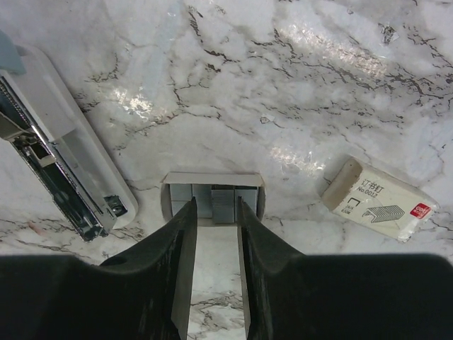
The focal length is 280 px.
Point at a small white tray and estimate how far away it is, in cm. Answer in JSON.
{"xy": [213, 179], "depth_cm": 15.6}
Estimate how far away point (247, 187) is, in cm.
15.3
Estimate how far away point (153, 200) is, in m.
0.17
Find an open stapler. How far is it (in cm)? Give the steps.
Pixel: (64, 159)
Opposite edges: (19, 154), (83, 115)
Apparent size = sqrt((83 - 19)^2 + (154 - 115)^2) = 75 px
True size ≈ 3.5 cm
Depth = focal length * true size / apparent size = 280 * 3.5 / 75 = 13.1 cm
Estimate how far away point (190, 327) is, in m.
0.22
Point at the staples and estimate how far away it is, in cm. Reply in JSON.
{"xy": [213, 199], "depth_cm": 15.6}
